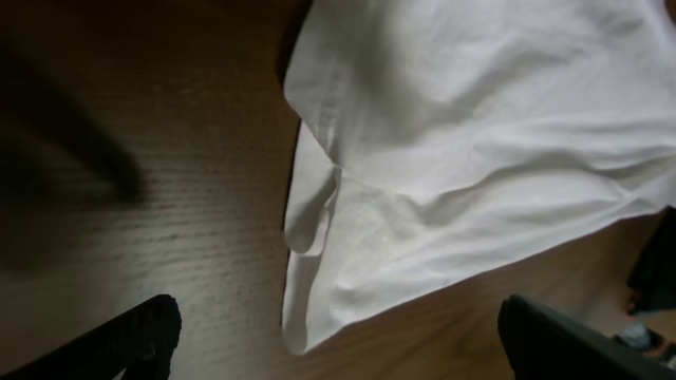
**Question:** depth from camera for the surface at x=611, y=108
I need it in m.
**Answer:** Looking through the camera, the surface at x=611, y=108 is about 0.26 meters away.

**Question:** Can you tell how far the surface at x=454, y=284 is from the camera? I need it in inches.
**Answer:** From where the picture was taken, the surface at x=454, y=284 is about 10 inches away.

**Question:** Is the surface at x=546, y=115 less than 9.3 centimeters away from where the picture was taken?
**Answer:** No.

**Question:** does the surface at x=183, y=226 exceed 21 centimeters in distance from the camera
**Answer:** No.

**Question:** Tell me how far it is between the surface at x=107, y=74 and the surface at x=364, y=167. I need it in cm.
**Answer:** Taking depth into account, the surface at x=107, y=74 and the surface at x=364, y=167 are 10 centimeters apart.

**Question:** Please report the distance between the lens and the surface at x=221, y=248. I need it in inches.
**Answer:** Seen from the camera, the surface at x=221, y=248 lies at a depth of 5 inches.

